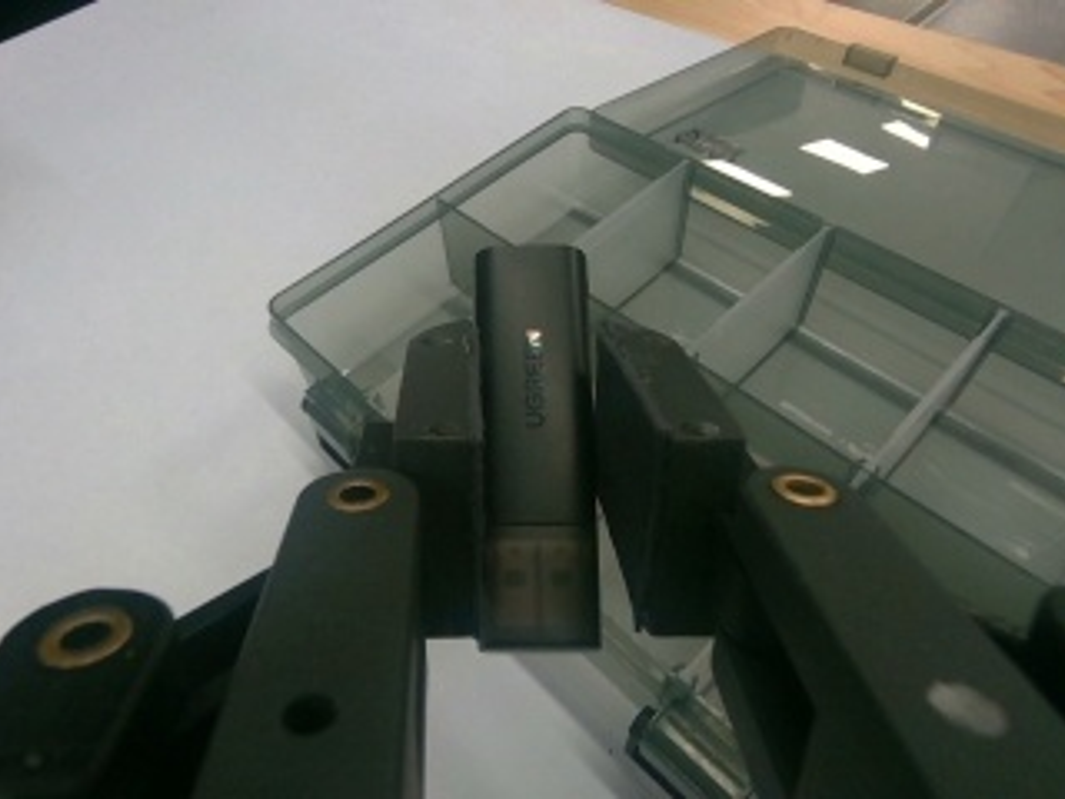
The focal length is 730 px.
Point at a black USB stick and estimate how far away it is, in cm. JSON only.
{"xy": [530, 284], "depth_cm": 10.6}
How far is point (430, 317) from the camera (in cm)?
25.0
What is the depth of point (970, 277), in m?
0.239
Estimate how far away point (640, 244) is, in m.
0.232
